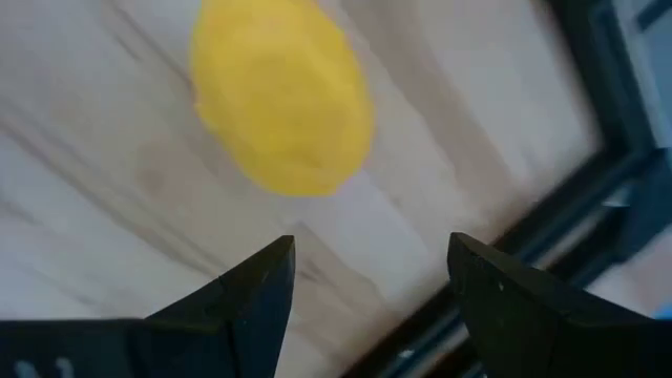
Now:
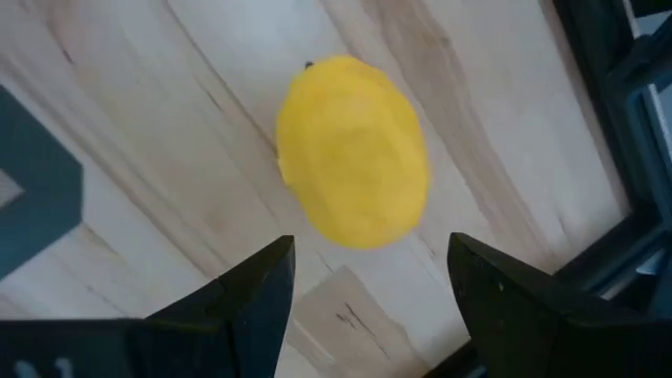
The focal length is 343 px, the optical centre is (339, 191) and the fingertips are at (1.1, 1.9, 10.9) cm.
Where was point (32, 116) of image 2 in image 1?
out of view
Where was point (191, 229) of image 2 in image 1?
[122, 193]
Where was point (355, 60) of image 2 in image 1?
out of view
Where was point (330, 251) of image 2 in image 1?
[277, 205]
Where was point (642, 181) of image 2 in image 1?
[610, 111]
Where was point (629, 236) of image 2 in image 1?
[599, 171]
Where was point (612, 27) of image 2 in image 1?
out of view
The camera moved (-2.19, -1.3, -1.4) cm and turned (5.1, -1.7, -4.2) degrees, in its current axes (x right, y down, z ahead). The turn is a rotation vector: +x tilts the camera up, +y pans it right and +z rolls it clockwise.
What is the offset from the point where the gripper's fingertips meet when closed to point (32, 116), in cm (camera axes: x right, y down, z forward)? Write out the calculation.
Match in image 1: out of view, so can't triangulate
Depth by eye ≈ 15.2 cm
Right of the camera ≈ -13.9 cm
Down from the camera ≈ -3.4 cm
Offset = (right, down, depth) − fingertips = (-13.9, -3.4, 15.2) − (1.1, 1.9, 10.9) = (-15.0, -5.3, 4.3) cm
Between the fingers? no
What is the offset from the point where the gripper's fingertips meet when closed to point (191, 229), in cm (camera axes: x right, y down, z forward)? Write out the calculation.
Match in image 1: (122, 193)
Lens distortion: small
Without the rotation = (122, 193) rotated by (-5.1, 1.7, 4.2) degrees = (135, 208)
Disparity in x = 135 − 191 = -56 px
Pixels from centre = 135 − 339 = -204 px
Depth = (focal length × move right − pixels from centre × move ahead) ÷ disparity = (343 × (-2.19) − (-204) × (-1.4)) ÷ (-56) = (-751.17 − 285.6) ÷ (-56) = -1036.77 ÷ (-56) = 18.5 cm
Right of the camera = (x − centre x) × depth ÷ focal length = (191 − 339) × 18.5 ÷ 343 = -8.0 cm
Down from the camera = (y − centre y) × depth ÷ focal length = (229 − 191) × 18.5 ÷ 343 = 2.0 cm
Offset = (right, down, depth) − fingertips = (-8.0, 2.0, 18.5) − (1.1, 1.9, 10.9) = (-9.1, 0.1, 7.6) cm
Between the fingers? no
